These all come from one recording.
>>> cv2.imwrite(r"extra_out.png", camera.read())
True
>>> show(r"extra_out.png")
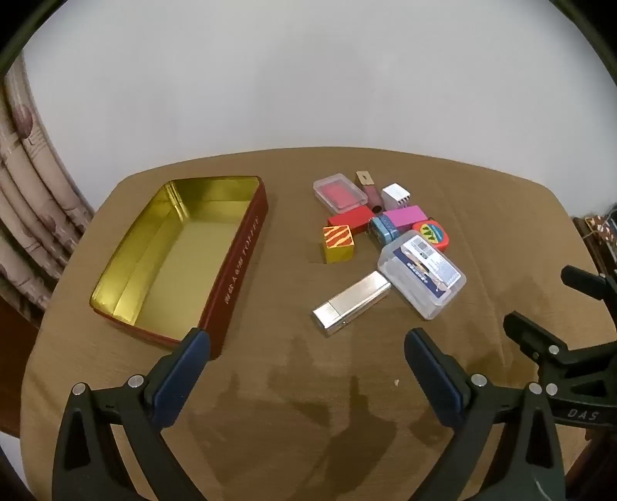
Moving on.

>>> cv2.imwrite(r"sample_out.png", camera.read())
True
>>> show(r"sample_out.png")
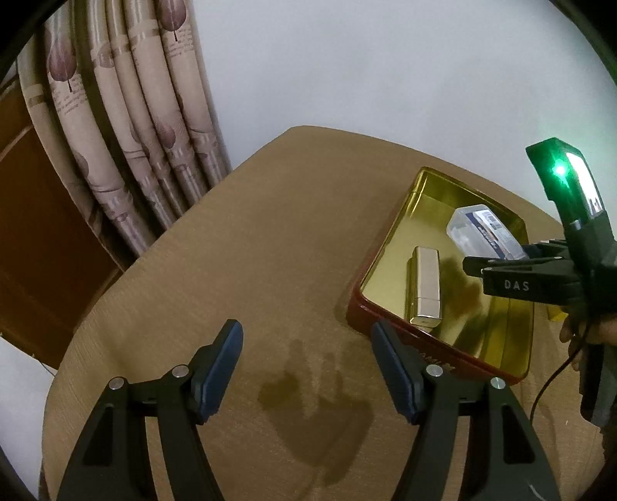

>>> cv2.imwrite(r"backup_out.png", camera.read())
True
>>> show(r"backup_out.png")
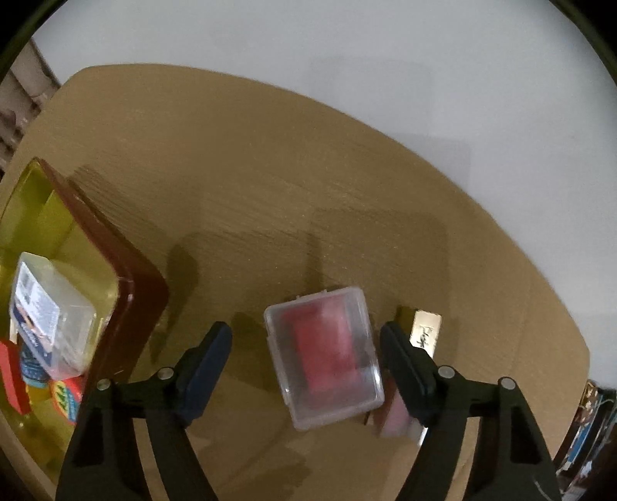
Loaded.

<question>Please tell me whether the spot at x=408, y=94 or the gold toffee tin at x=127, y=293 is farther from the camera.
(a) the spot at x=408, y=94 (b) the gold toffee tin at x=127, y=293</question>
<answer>a</answer>
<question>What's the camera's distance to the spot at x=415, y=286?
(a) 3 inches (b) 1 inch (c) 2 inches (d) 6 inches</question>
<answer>d</answer>
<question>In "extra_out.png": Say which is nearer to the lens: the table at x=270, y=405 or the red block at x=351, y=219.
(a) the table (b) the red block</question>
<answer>a</answer>
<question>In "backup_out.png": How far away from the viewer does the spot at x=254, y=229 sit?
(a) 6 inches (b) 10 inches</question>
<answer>a</answer>
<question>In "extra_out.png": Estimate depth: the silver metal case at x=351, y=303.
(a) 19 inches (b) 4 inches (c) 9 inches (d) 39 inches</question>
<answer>c</answer>
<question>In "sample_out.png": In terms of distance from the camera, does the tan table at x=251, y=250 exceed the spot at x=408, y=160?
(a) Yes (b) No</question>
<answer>b</answer>
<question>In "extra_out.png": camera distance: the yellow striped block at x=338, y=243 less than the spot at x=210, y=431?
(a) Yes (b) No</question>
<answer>b</answer>
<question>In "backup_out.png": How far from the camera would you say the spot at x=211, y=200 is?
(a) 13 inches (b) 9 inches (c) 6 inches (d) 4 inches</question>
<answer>c</answer>
